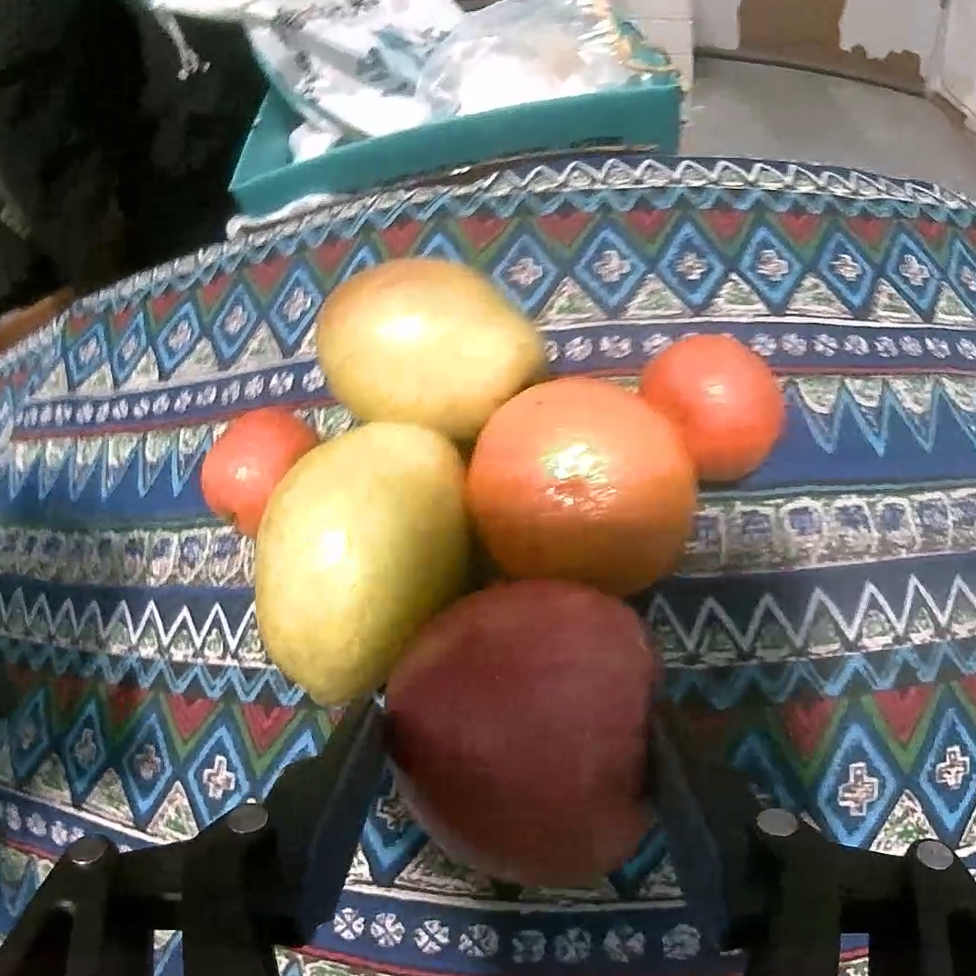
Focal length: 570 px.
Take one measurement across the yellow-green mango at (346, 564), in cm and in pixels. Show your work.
Real size ≈ 7.7 cm
Endpoints: (267, 654), (453, 445)
Size in pixels = sqrt((453 - 267)^2 + (654 - 445)^2) = 280 px
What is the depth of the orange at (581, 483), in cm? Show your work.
Real size ≈ 6.1 cm
Endpoints: (469, 464), (696, 503)
Size in pixels = sqrt((696 - 469)^2 + (503 - 464)^2) = 230 px
Distance from the camera = focal length * real size / size in pixels = 570 * 6.1 / 230 = 15.1 cm
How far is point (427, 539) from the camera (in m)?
0.143
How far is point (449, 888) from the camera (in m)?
0.149
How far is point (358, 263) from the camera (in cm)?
22.1
